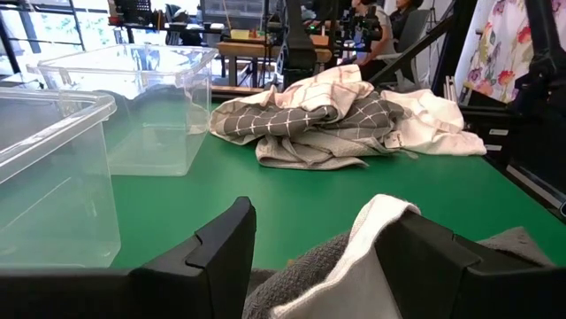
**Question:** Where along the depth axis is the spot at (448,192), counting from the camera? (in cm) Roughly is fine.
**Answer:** 42cm.

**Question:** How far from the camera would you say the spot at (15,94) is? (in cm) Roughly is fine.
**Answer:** 24cm.

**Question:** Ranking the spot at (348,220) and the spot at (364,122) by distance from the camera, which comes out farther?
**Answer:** The spot at (364,122).

